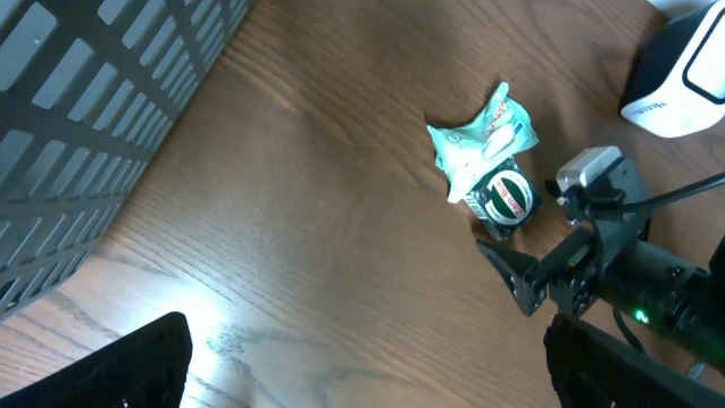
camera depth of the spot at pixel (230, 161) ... 33.6 centimeters
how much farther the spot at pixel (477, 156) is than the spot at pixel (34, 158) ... 19.8 centimeters
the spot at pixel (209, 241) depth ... 33.2 centimeters
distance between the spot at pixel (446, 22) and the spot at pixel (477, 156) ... 15.1 centimeters
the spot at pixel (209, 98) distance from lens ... 33.2 centimeters
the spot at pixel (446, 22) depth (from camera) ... 38.6 centimeters
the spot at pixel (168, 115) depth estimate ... 29.1 centimeters
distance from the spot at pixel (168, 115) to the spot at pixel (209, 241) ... 11.3 centimeters
